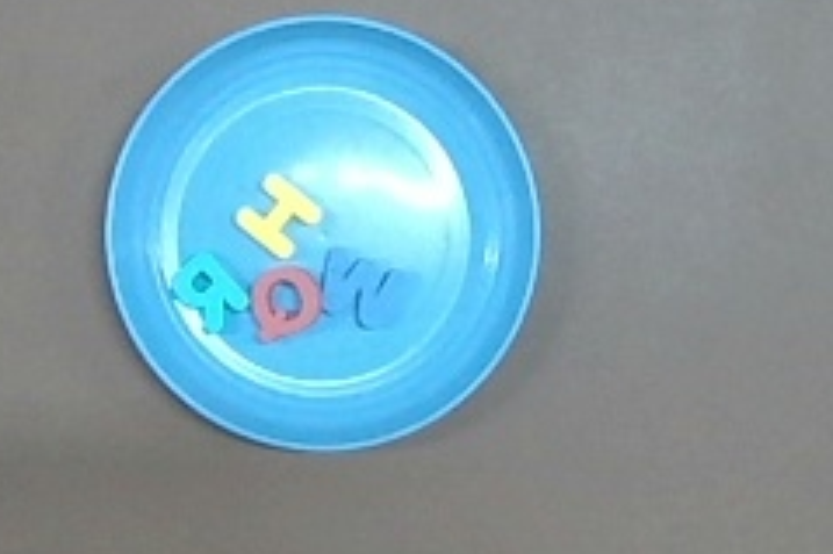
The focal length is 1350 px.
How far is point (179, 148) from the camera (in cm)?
62.4
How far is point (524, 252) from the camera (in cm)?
61.7
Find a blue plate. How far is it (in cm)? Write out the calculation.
Location: (444, 130)
Edges: (102, 233), (541, 233)
Apparent size = 541 - 102 = 439 px
True size ≈ 20.0 cm
Distance from the camera = focal length × true size / apparent size = 1350 × 20.0 / 439 = 61.5 cm
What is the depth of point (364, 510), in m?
0.646
